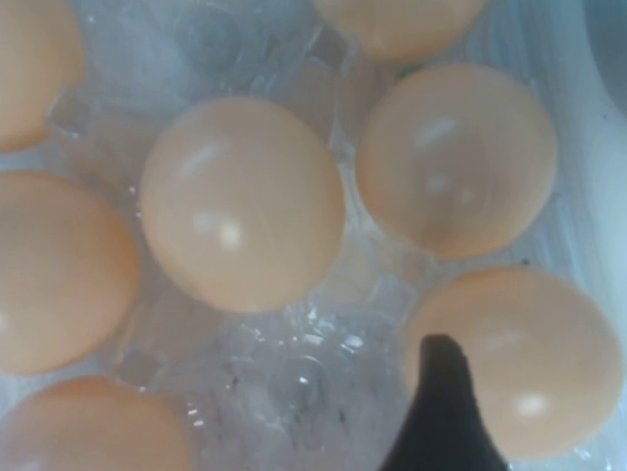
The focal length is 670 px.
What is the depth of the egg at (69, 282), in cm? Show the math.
Actual span ~ 3.9 cm
Edge pixels: (69, 182), (69, 363)
Span in pixels = 363 - 182 = 181 px
Distance from the camera = focal length * actual span / span in pixels = 670 * 3.9 / 181 = 14.4 cm
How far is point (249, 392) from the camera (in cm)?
18.1
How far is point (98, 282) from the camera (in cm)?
14.1
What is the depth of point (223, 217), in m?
0.133
